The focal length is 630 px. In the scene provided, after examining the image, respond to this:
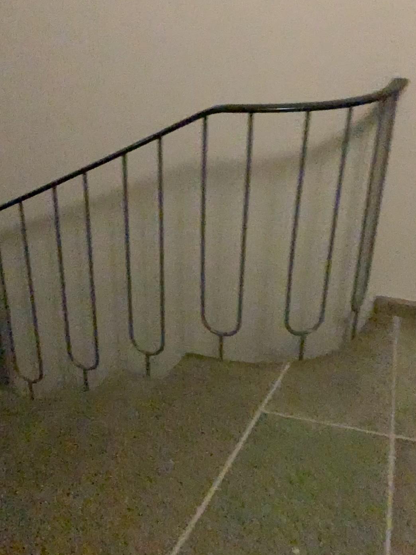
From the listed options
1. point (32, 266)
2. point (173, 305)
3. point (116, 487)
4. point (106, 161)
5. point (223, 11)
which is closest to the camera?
point (116, 487)

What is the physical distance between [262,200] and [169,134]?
1.41 feet

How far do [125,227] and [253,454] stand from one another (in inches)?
38.8

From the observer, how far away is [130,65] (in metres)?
2.35

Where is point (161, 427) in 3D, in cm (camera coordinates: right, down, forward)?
(-14, 46, 198)

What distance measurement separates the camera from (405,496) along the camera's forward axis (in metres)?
1.74

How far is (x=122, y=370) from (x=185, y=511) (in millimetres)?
1096

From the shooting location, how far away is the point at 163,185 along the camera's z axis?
7.71 feet

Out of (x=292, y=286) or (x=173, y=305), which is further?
(x=173, y=305)

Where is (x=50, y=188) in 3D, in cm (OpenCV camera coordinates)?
(-61, -35, 247)

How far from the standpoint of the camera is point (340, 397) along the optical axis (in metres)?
2.09

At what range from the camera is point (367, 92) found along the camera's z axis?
2.13m

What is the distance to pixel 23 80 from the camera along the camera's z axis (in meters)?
2.52

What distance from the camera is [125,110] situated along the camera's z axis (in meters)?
2.44

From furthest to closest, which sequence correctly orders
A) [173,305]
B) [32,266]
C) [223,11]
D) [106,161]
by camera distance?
[32,266] > [173,305] > [106,161] > [223,11]

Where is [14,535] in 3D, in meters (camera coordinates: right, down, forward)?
(-0.52, 0.70, 1.76)

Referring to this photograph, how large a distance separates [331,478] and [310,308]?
79 centimetres

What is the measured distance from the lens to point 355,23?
6.71 feet

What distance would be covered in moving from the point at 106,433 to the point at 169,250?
792 mm

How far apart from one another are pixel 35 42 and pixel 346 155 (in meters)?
1.26

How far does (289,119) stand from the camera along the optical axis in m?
2.28
